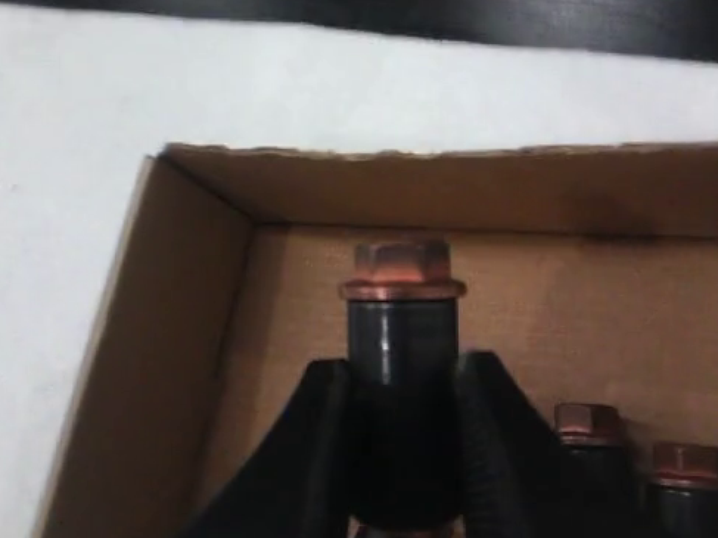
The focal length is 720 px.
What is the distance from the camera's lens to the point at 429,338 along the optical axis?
107mm

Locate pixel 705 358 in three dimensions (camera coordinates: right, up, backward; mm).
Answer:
(79, -21, -164)

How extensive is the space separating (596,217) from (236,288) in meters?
0.098

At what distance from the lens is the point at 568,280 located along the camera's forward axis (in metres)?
0.178

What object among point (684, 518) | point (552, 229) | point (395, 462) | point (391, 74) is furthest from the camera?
point (391, 74)

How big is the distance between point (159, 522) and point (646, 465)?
4.56 inches

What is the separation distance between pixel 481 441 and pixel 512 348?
78 mm

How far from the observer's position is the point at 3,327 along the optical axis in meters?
0.221

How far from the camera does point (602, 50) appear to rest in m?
0.193

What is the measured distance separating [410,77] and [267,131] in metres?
0.046

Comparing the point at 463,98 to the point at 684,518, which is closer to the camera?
the point at 684,518

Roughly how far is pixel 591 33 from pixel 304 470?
155mm

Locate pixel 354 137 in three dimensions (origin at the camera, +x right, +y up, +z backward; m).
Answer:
(-0.001, 0.038, -0.206)

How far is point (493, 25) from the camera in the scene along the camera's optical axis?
8.02 inches

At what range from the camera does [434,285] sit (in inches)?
4.25

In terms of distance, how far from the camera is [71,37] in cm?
25.1

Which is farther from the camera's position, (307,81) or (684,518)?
(307,81)

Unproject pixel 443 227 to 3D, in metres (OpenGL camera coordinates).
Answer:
(0.022, 0.011, -0.189)

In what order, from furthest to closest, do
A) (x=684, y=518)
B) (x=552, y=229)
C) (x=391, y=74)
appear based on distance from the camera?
1. (x=391, y=74)
2. (x=552, y=229)
3. (x=684, y=518)

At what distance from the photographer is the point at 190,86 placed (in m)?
0.229

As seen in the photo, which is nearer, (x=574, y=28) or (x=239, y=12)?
(x=574, y=28)

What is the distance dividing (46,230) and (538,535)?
19.4cm

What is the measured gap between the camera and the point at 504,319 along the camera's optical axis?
0.180m
